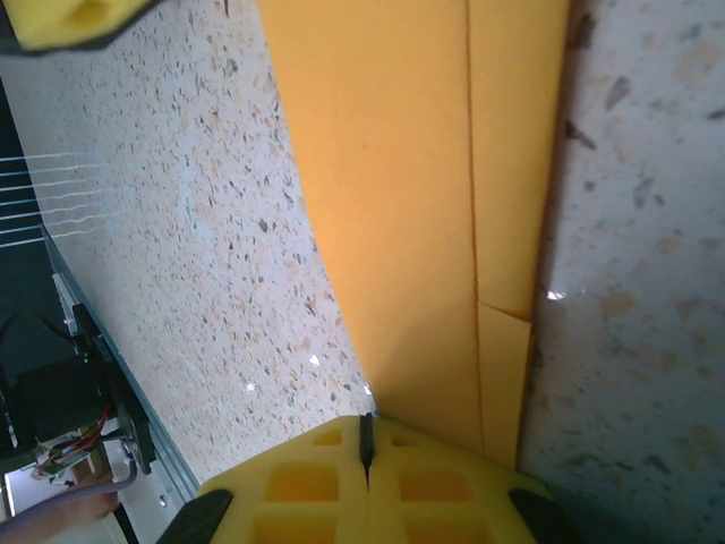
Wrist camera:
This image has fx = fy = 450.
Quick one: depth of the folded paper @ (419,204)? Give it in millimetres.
65 millimetres
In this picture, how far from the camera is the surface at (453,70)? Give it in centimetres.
5.4 centimetres
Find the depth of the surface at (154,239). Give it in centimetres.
18.8 centimetres
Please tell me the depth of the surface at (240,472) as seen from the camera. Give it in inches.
2.6 inches
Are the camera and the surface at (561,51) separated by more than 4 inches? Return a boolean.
false
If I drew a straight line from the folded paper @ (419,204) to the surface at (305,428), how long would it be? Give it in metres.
0.082 metres
